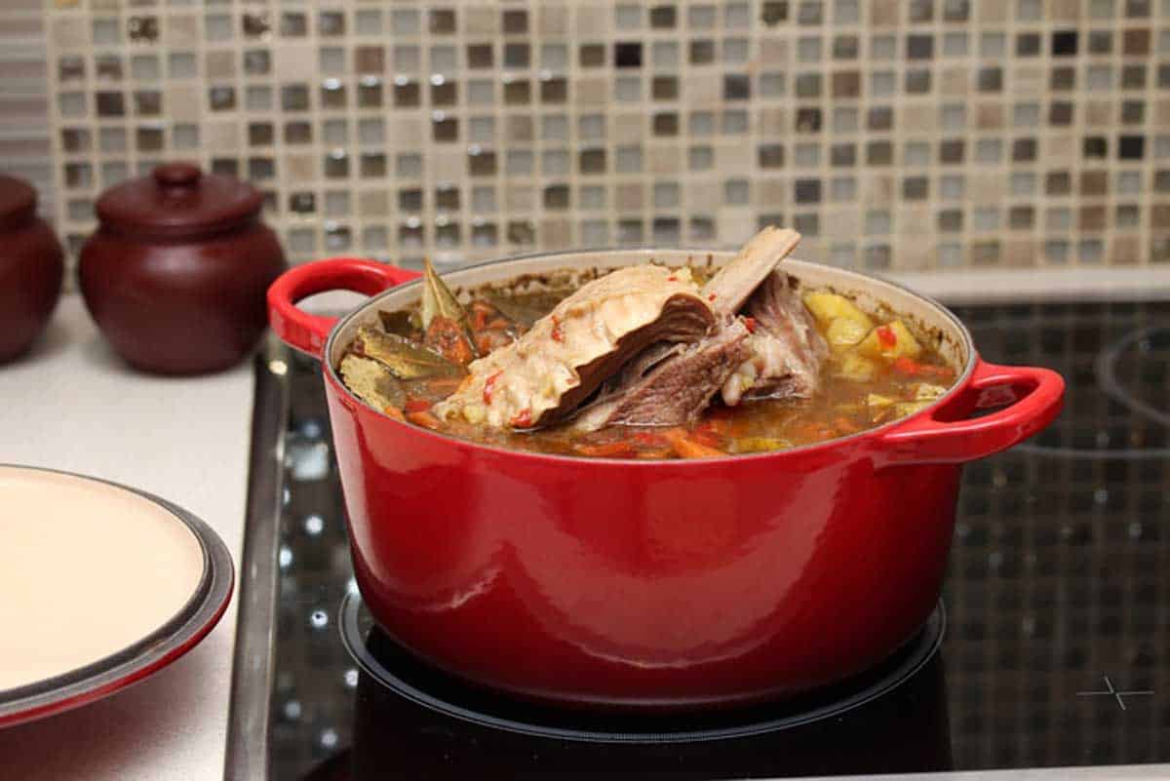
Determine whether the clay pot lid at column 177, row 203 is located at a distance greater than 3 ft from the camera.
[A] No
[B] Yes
[B] Yes
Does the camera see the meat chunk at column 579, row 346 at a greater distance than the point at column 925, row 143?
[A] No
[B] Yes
[A] No
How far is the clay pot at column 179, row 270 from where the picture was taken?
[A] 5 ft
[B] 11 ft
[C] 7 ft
[A] 5 ft
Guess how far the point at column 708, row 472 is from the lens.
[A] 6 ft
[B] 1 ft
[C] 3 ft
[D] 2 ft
[C] 3 ft
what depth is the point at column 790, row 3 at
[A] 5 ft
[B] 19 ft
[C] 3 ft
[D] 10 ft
[A] 5 ft
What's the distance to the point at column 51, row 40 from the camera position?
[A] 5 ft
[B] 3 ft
[A] 5 ft
